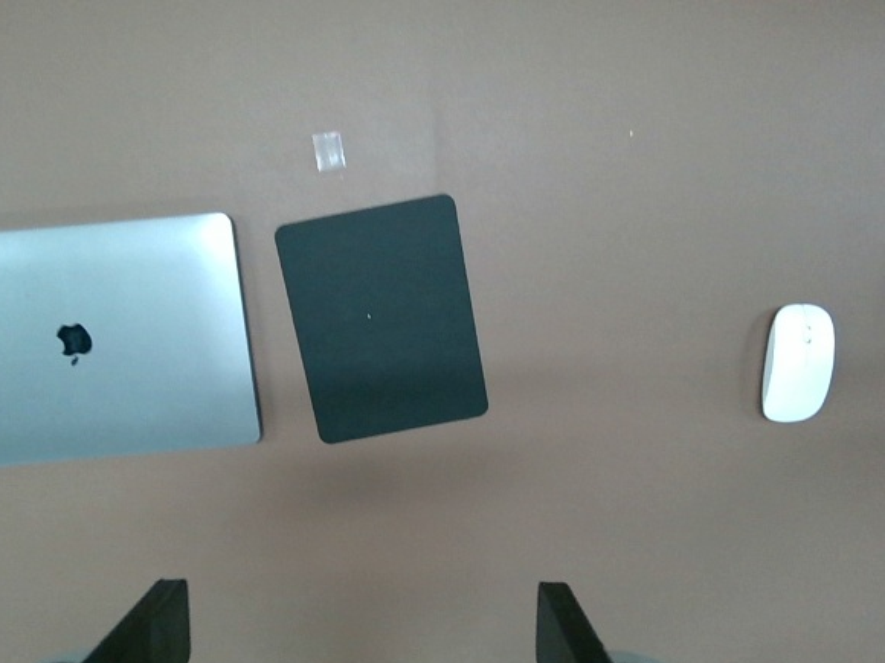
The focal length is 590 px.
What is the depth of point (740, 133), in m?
0.509
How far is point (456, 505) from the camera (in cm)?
58.6
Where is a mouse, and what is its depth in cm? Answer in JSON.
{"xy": [798, 369], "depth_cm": 54.3}
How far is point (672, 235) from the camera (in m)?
0.529
